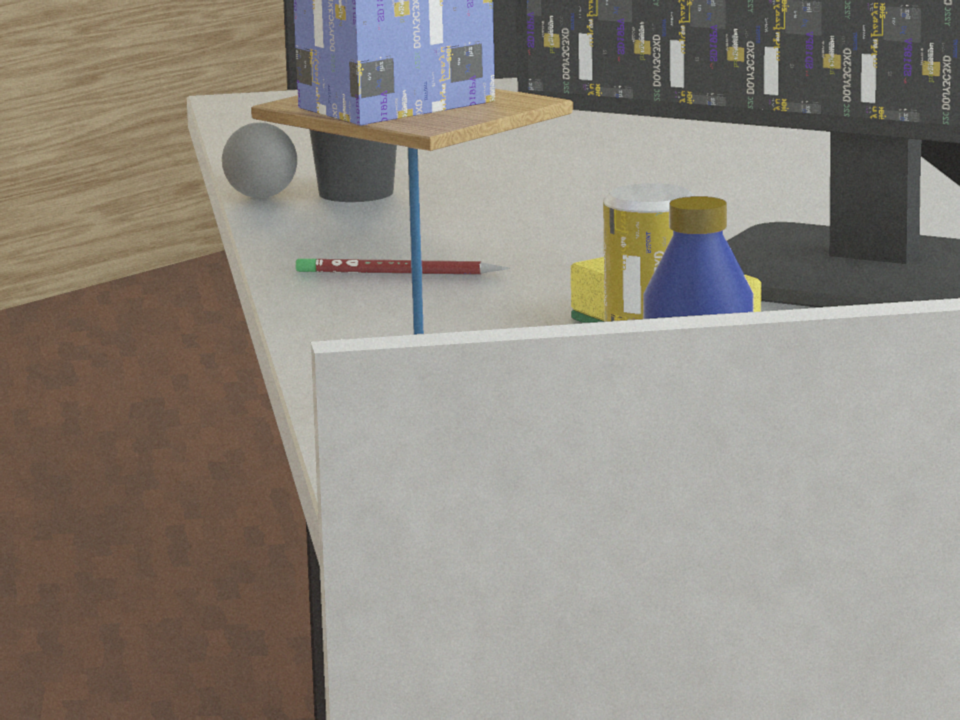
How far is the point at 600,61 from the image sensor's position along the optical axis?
7.036ft

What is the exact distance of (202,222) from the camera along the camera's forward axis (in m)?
5.400

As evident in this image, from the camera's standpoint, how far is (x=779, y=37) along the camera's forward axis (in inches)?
81.80

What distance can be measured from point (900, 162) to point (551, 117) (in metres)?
0.384

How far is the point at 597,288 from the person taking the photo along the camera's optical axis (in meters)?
1.987

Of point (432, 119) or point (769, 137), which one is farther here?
point (769, 137)

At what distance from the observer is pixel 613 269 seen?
177.4cm

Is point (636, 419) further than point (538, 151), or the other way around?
point (538, 151)

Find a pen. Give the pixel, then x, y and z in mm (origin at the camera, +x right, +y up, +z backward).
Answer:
(394, 266), at (-58, 64, -2133)

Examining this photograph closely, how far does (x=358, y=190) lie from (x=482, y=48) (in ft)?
1.881

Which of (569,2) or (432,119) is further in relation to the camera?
(569,2)

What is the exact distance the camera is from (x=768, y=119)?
82.59 inches

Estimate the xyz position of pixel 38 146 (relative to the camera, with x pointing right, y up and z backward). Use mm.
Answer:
(-718, 347, -5108)

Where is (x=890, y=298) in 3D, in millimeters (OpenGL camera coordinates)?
(263, 39, -2010)

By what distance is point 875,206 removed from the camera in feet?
6.853

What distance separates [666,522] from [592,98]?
657mm

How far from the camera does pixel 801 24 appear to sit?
2068mm
